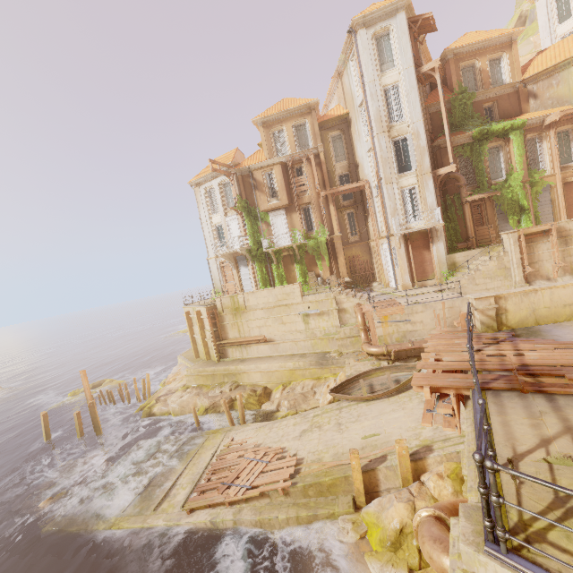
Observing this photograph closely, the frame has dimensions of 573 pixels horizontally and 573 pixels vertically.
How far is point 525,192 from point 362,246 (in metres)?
13.2

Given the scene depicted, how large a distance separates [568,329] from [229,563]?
14173mm

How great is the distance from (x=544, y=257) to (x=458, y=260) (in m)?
4.84

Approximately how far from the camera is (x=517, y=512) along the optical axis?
3.25 meters

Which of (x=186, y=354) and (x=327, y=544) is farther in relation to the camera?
(x=186, y=354)

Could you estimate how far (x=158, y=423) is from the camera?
23359 millimetres

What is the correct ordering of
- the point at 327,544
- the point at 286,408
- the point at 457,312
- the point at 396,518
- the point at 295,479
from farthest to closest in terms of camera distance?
the point at 286,408
the point at 457,312
the point at 295,479
the point at 327,544
the point at 396,518

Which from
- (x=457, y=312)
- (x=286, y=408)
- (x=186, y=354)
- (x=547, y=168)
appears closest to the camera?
(x=457, y=312)

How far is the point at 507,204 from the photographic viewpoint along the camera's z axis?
22938 mm

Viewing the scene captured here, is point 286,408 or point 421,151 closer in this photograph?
point 286,408

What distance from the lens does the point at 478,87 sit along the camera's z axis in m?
24.9

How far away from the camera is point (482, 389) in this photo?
5832 millimetres

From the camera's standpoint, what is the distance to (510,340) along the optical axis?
25.2 ft

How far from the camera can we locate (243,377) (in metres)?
23.2

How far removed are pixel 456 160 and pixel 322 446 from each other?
77.4 feet

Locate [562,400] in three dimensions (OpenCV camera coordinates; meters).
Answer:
(4.83, 2.00, 5.01)

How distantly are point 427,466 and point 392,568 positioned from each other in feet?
11.0

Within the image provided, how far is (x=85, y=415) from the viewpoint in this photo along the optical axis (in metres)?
29.7

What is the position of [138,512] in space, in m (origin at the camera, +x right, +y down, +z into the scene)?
(-7.01, 10.70, 13.56)

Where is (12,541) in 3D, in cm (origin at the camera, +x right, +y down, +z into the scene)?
(-1409, 1308, 1471)

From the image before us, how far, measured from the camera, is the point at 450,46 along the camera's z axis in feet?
79.9

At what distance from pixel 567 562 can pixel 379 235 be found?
25.0m
